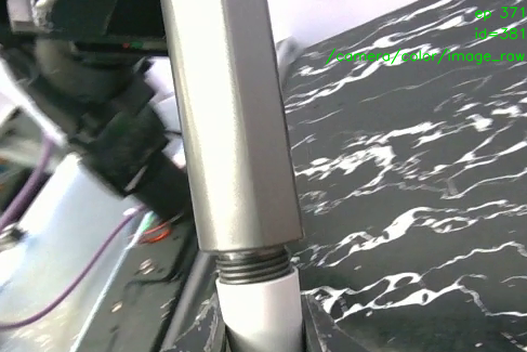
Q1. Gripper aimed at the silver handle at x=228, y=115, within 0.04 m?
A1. no

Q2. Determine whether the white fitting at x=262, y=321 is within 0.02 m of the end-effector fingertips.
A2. no

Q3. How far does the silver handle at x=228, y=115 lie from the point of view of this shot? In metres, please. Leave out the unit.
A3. 0.101

